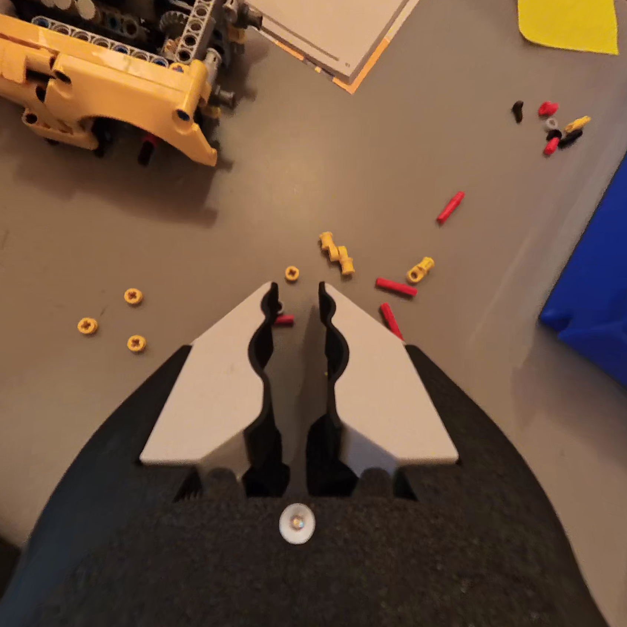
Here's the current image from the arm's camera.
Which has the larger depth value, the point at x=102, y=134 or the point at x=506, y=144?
point at x=506, y=144
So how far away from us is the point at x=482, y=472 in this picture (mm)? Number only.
62
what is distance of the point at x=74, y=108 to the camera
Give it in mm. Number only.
123
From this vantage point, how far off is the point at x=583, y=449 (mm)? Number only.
177
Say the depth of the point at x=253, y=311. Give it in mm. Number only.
110
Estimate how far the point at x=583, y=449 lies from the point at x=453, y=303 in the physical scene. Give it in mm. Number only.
111
